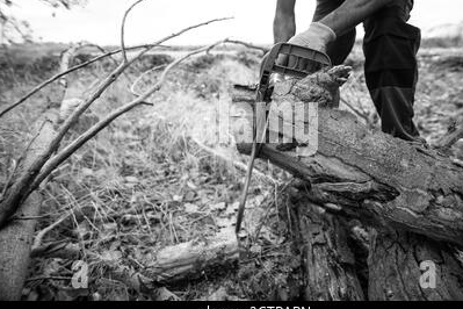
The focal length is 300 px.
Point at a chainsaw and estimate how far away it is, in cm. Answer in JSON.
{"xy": [266, 92], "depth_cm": 95.5}
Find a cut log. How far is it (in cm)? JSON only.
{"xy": [323, 253], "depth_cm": 96.2}
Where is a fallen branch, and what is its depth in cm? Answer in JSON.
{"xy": [195, 258], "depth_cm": 100.5}
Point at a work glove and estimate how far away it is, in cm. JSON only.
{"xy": [311, 42], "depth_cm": 100.5}
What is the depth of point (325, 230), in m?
1.03
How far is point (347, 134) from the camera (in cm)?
90.0
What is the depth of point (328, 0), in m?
1.50
